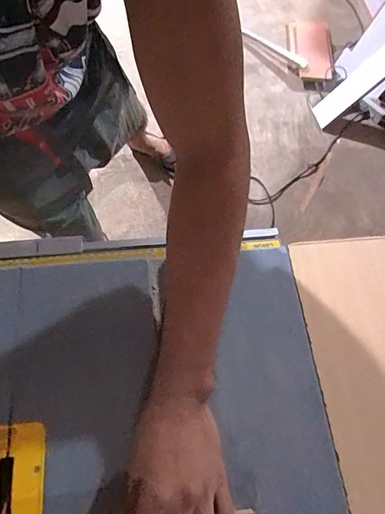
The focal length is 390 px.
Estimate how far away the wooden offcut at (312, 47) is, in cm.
165.1
